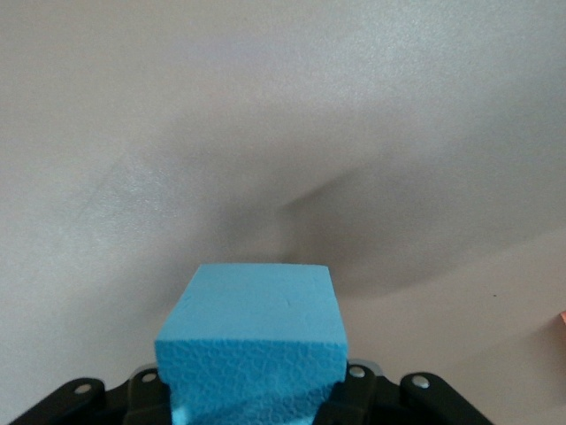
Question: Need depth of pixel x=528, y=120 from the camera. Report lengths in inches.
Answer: Approximately 7 inches.

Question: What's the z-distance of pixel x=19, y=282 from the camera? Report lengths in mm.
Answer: Its depth is about 237 millimetres.

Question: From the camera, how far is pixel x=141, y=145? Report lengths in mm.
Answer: Estimated at 200 millimetres.

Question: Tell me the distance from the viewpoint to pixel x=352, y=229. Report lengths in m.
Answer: Close to 0.20 metres.

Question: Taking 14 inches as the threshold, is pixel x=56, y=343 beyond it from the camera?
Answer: no

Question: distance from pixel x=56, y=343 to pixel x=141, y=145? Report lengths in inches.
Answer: That's roughly 7 inches.

